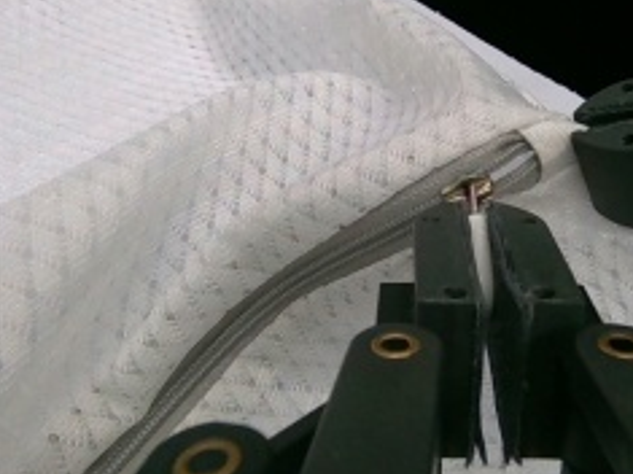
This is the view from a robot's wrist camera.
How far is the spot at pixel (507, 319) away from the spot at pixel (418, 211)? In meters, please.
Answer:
The distance is about 0.033 meters.
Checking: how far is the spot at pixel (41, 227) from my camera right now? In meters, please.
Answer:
I'd say 0.112 meters.
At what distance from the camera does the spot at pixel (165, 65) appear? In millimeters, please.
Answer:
Around 225 millimeters.
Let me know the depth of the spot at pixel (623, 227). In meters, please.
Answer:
About 0.108 meters from the camera.
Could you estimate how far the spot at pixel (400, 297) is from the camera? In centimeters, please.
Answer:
The depth is 8.7 centimeters.
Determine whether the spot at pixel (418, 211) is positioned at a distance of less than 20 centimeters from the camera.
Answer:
Yes
